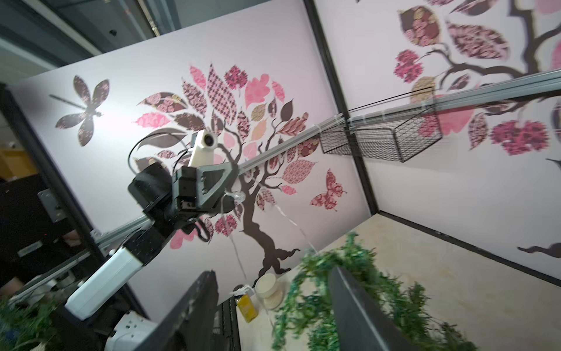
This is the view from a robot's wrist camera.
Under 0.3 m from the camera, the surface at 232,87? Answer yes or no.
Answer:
no
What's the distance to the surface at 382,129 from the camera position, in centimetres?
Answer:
67.2 cm
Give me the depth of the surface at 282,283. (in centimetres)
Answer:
76.2 cm
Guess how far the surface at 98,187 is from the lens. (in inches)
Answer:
25.5 in
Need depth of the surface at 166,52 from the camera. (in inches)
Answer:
26.3 in
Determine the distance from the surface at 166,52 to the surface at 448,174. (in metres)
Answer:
0.975 m
